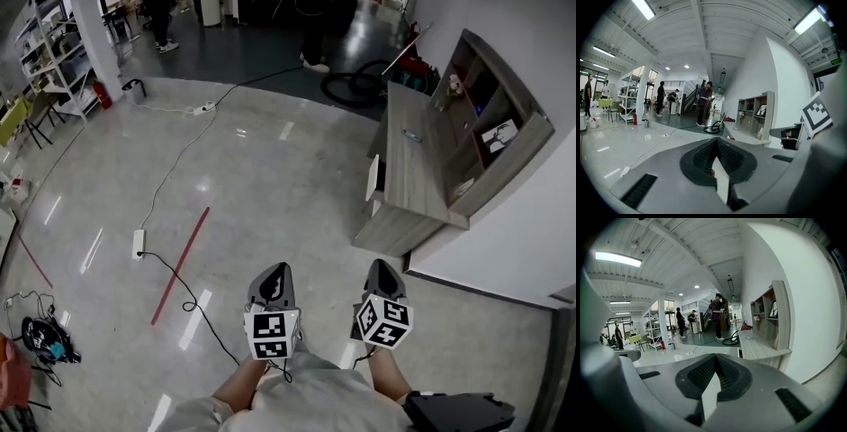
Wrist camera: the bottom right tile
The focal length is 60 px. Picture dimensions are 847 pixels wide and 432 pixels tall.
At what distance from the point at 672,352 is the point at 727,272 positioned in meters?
3.857

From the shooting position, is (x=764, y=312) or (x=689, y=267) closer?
(x=764, y=312)

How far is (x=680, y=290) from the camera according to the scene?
3.471 metres

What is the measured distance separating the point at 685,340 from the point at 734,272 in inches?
144.86

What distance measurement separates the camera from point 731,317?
4.377 m

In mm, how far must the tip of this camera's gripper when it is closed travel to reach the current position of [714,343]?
1960

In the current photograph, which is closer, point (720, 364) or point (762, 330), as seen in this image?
point (720, 364)

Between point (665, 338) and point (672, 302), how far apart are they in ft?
11.705

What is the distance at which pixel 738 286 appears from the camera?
10.781 ft

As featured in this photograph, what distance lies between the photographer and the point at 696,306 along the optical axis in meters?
4.480

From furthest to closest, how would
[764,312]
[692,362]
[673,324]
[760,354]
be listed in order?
1. [673,324]
2. [764,312]
3. [760,354]
4. [692,362]

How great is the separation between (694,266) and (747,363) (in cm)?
250.6

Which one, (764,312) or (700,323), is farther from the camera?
(700,323)

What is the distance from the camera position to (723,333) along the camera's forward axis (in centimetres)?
304.0

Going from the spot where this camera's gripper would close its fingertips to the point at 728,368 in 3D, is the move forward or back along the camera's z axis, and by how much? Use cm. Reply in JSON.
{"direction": "back", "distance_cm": 3.3}

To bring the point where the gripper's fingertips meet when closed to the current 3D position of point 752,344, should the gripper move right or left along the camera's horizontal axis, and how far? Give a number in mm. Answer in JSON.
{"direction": "right", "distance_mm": 421}

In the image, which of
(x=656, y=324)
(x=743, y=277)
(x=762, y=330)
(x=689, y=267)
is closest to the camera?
(x=762, y=330)

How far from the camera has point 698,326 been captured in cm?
414.9

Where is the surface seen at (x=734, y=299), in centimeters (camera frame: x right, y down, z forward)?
(127.4, -162.5, 411.9)

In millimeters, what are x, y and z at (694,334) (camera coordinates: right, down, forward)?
(-1376, 699, 3936)

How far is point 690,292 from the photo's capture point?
12.829ft

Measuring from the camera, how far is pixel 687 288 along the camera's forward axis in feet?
11.231

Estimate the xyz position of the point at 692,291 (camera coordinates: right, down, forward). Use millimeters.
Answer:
(-1558, -2130, 3814)

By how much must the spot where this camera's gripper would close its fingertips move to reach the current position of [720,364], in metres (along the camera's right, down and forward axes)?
(0.014, 0.012, -0.017)

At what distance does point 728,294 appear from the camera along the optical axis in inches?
172.95

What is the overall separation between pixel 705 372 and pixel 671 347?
3032mm

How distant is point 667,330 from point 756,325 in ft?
11.433
